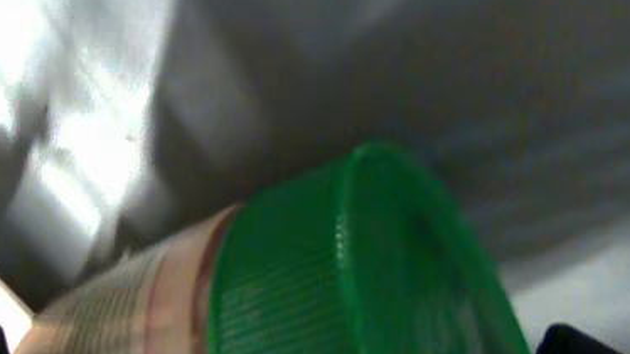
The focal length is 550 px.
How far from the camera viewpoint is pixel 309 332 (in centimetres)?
7.2

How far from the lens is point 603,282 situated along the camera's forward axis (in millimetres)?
123

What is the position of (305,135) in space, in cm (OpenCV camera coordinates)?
(-0.2, -0.8, 11.0)

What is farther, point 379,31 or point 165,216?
point 165,216

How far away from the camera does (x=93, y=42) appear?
102 mm

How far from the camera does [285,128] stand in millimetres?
109

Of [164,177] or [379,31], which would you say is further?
[164,177]

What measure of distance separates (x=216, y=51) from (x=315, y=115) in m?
0.02

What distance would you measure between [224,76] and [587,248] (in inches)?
3.25

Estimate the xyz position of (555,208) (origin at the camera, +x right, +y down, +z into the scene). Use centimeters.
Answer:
(4.8, 0.6, 11.4)

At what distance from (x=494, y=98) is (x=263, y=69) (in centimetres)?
4.3

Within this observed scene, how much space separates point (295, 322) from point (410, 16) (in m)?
0.06

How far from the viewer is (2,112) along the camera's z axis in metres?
0.11

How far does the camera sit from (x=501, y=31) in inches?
3.78

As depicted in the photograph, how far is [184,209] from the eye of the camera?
0.12 metres

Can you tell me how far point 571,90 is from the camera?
0.331 ft

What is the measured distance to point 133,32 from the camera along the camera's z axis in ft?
0.33

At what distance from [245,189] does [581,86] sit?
0.07 m

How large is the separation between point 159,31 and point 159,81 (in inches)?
0.41

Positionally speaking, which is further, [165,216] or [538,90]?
[165,216]

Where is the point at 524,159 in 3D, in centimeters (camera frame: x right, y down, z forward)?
(4.0, -0.4, 10.9)
